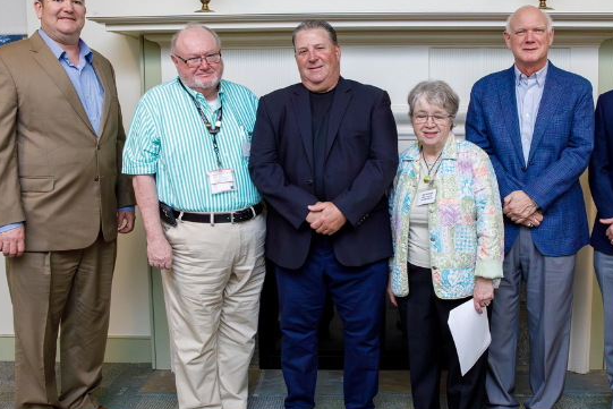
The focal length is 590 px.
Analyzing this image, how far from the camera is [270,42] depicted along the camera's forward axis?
9.74ft

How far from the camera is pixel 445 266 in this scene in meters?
2.15

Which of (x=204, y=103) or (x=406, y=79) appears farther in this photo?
(x=406, y=79)

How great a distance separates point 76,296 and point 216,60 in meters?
1.19

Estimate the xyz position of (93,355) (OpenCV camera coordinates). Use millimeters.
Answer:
(-936, 666, 2758)

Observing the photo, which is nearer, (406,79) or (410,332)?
(410,332)

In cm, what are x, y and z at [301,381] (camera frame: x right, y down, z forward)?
(-1, 75, 254)

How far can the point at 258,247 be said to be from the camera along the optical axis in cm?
250

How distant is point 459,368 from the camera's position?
227 centimetres

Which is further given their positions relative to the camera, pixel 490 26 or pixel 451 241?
pixel 490 26

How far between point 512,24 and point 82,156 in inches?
71.4

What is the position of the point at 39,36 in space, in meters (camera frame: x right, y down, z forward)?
(-1.07, -0.68, 2.47)

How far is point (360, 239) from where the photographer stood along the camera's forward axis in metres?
2.31

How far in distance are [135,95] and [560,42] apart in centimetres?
223

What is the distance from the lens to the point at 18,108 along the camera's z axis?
2396 mm

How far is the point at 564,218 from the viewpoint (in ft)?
7.45

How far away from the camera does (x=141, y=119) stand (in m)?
2.38

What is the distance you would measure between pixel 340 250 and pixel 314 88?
0.65 metres

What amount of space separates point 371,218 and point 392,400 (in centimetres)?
104

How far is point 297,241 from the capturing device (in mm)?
2350

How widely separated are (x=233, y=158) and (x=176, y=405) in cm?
130
